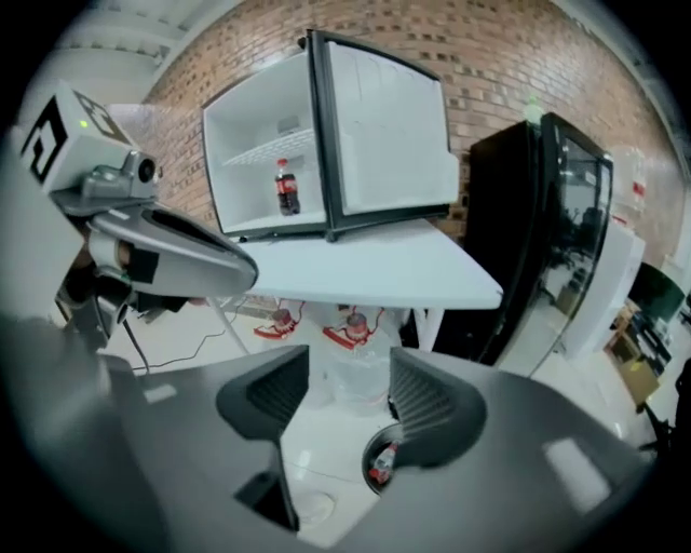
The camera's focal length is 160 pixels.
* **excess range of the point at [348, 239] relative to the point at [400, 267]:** 14.0 centimetres
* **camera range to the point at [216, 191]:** 40.5 centimetres
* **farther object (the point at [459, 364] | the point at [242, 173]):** the point at [242, 173]
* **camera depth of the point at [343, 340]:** 39.8 centimetres
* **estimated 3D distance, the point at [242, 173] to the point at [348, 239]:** 49.1 centimetres
